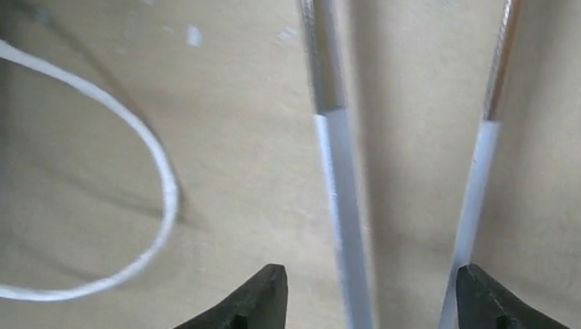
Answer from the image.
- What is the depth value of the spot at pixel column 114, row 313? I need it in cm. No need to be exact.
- The camera is 25 centimeters from the spot at pixel column 114, row 313.
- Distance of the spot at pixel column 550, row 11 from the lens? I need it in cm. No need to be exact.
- 14 centimeters, roughly.
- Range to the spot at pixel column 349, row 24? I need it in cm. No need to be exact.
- The depth is 17 centimeters.
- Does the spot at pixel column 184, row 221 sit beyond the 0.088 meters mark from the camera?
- Yes.
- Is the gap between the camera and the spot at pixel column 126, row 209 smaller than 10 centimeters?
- No.
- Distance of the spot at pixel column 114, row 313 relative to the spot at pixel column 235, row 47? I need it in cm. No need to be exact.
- They're about 14 centimeters apart.
